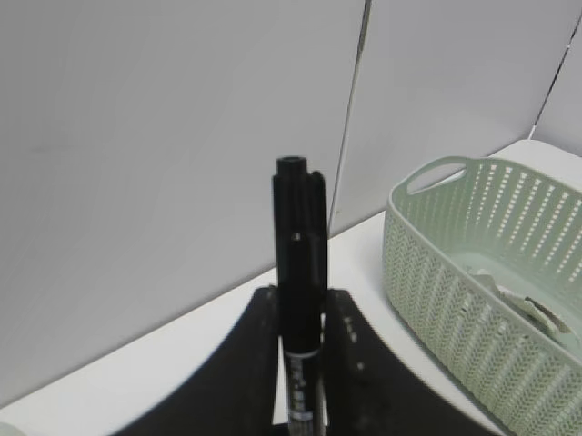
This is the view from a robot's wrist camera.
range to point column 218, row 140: 0.275 meters.
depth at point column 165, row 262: 0.297 meters.
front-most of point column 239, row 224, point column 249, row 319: Point column 249, row 319.
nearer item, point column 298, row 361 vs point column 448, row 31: Point column 298, row 361.
